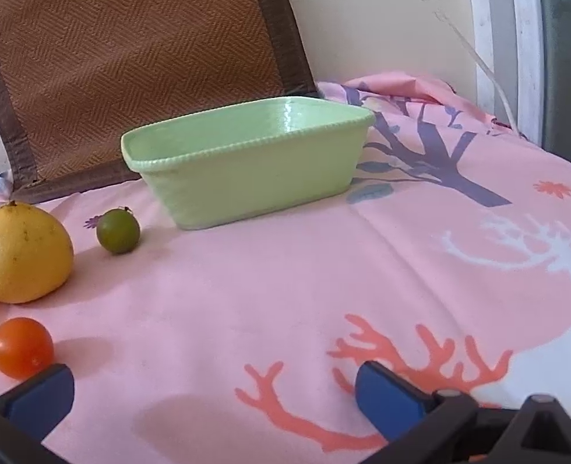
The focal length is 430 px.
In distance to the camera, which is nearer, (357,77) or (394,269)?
(394,269)

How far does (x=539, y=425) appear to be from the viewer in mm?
77

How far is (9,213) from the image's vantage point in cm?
20.5

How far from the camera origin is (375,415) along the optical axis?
0.404 feet

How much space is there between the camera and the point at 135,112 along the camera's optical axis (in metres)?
0.47

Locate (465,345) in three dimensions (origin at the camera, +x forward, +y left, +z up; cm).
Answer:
(15.8, -7.3, -4.3)

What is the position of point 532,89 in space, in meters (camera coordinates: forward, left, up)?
(0.433, -0.297, 0.170)

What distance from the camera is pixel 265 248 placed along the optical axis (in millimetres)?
244

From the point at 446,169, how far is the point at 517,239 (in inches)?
4.56

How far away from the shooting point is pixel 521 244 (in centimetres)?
21.6

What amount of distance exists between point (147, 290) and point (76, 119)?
34.4 centimetres

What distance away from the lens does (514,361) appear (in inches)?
5.77

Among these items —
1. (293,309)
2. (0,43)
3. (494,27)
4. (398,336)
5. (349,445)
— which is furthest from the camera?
(494,27)

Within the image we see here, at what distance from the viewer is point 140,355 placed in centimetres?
17.3

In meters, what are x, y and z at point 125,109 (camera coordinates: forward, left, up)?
(0.466, 0.181, 0.146)

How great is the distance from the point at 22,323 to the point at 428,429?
16.6cm

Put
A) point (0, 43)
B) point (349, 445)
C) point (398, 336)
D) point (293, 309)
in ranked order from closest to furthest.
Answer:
point (349, 445)
point (398, 336)
point (293, 309)
point (0, 43)

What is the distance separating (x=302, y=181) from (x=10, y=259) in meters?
0.18

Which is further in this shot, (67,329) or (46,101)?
(46,101)

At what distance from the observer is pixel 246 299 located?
202mm

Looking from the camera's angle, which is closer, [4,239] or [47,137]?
[4,239]

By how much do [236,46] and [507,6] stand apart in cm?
35.2

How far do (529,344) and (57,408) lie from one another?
0.17 metres
